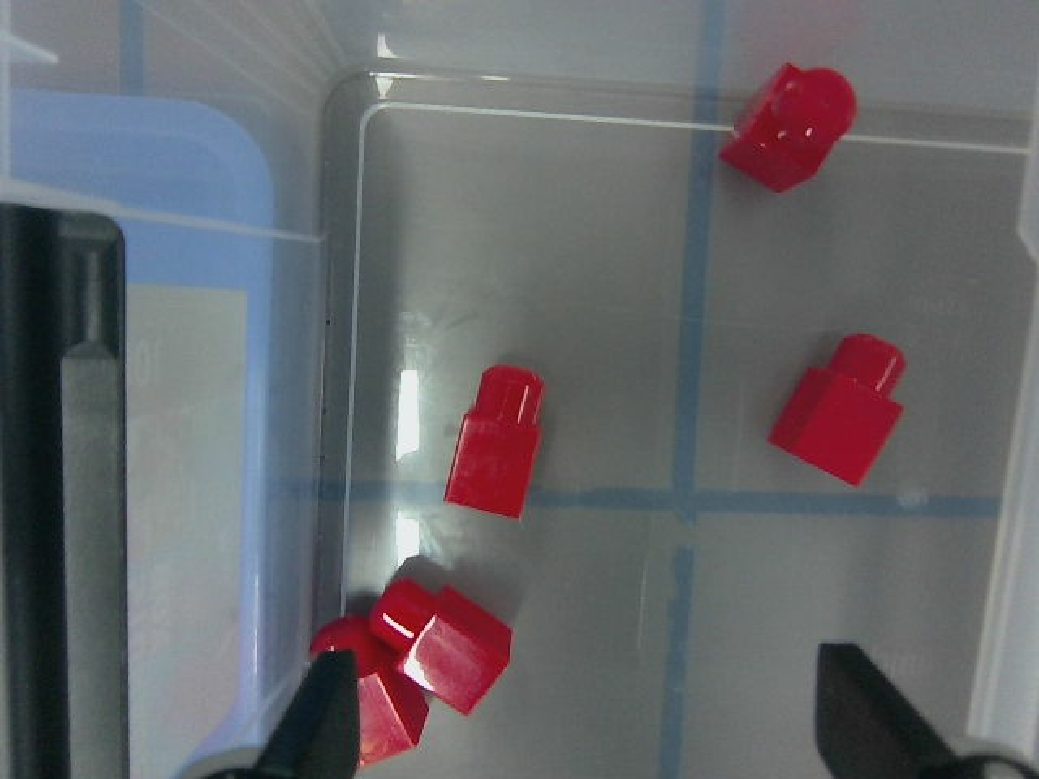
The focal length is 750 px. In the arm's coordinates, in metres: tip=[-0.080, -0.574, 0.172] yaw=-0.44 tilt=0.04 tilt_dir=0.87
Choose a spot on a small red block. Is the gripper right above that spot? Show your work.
Small red block: pixel (499, 437)
Where the gripper would land: (551, 492)
Offset right in the picture ≈ -0.021 m
Offset up in the picture ≈ 0.031 m
Picture right, in the arm's axes = (cos(yaw), sin(yaw)) = (cos(-0.44), sin(-0.44)) = (0.905, -0.426)
Picture up, in the arm's axes = (-sin(yaw), cos(yaw)) = (0.426, 0.905)
Move = offset right × picture right + offset up × picture up = -0.021 × (0.905, -0.426) + 0.031 × (0.426, 0.905) = (-0.006, 0.037) m
New position = tip + move = (-0.080, -0.574) + (-0.006, 0.037) = (-0.086, -0.537) m
Length of the move = √((-0.006)² + 0.037²) = 0.037 m
Lined up (within 0.02 m)? 0.037 ≥ 0.02, so no
